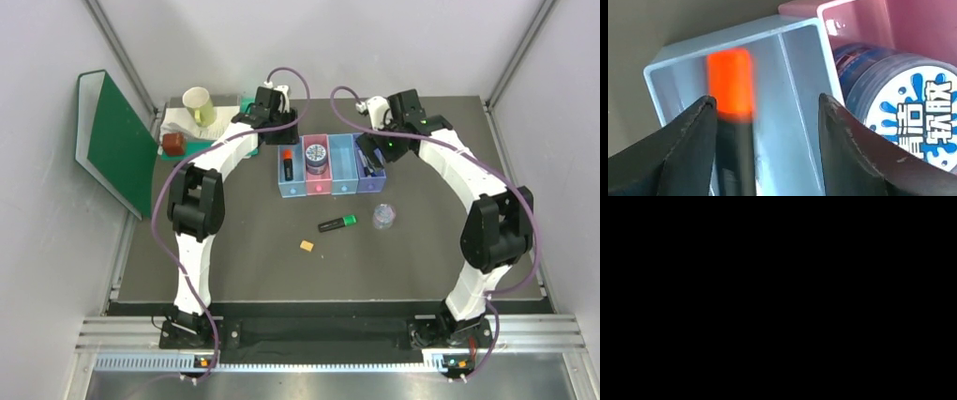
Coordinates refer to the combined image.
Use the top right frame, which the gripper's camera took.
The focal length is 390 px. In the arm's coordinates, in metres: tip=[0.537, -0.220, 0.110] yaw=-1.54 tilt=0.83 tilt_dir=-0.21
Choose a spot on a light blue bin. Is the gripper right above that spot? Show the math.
Light blue bin: at (787, 74)
Going straight down, the gripper lands at: (740, 84)
Gap right in the picture: about 0.033 m
Gap up in the picture: about 0.001 m
Picture right, in the arm's axes = (cos(yaw), sin(yaw)) = (cos(-1.54), sin(-1.54)) = (0.031, -1.000)
Picture up, in the arm's axes = (-sin(yaw), cos(yaw)) = (1.000, 0.031)
Move = gap right * picture right + gap up * picture up = 0.033 * (0.031, -1.000) + 0.001 * (1.000, 0.031) = (0.002, -0.033) m
New position = tip + move = (0.537, -0.220) + (0.002, -0.033) = (0.539, -0.253) m
Distance to move = sqrt(0.002^2 + (-0.033)^2) = 0.033 m
Lined up (within 0.02 m)? 0.033 >= 0.02, so no
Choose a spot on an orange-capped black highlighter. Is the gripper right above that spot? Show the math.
Orange-capped black highlighter: at (735, 144)
Going straight down, the gripper lands at: (740, 84)
Gap right in the picture: about -0.003 m
Gap up in the picture: about -0.032 m
Picture right, in the arm's axes = (cos(yaw), sin(yaw)) = (cos(-1.54), sin(-1.54)) = (0.031, -1.000)
Picture up, in the arm's axes = (-sin(yaw), cos(yaw)) = (1.000, 0.031)
Move = gap right * picture right + gap up * picture up = -0.003 * (0.031, -1.000) + (-0.032) * (1.000, 0.031) = (-0.032, 0.002) m
New position = tip + move = (0.537, -0.220) + (-0.032, 0.002) = (0.505, -0.218) m
Distance to move = sqrt((-0.032)^2 + 0.002^2) = 0.032 m
Lined up (within 0.02 m)? 0.032 >= 0.02, so no
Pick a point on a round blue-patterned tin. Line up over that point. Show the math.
Round blue-patterned tin: at (923, 114)
Going straight down, the gripper lands at: (740, 84)
Gap right in the picture: about 0.077 m
Gap up in the picture: about -0.011 m
Picture right, in the arm's axes = (cos(yaw), sin(yaw)) = (cos(-1.54), sin(-1.54)) = (0.031, -1.000)
Picture up, in the arm's axes = (-sin(yaw), cos(yaw)) = (1.000, 0.031)
Move = gap right * picture right + gap up * picture up = 0.077 * (0.031, -1.000) + (-0.011) * (1.000, 0.031) = (-0.009, -0.077) m
New position = tip + move = (0.537, -0.220) + (-0.009, -0.077) = (0.528, -0.297) m
Distance to move = sqrt((-0.009)^2 + (-0.077)^2) = 0.078 m
Lined up before the move (within 0.02 m)? 0.078 >= 0.02, so no
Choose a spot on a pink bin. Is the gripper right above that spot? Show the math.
Pink bin: at (906, 6)
Going straight down, the gripper lands at: (740, 84)
Gap right in the picture: about 0.096 m
Gap up in the picture: about 0.041 m
Picture right, in the arm's axes = (cos(yaw), sin(yaw)) = (cos(-1.54), sin(-1.54)) = (0.031, -1.000)
Picture up, in the arm's axes = (-sin(yaw), cos(yaw)) = (1.000, 0.031)
Move = gap right * picture right + gap up * picture up = 0.096 * (0.031, -1.000) + 0.041 * (1.000, 0.031) = (0.044, -0.095) m
New position = tip + move = (0.537, -0.220) + (0.044, -0.095) = (0.581, -0.315) m
Distance to move = sqrt(0.044^2 + (-0.095)^2) = 0.105 m
Lined up (within 0.02 m)? 0.105 >= 0.02, so no
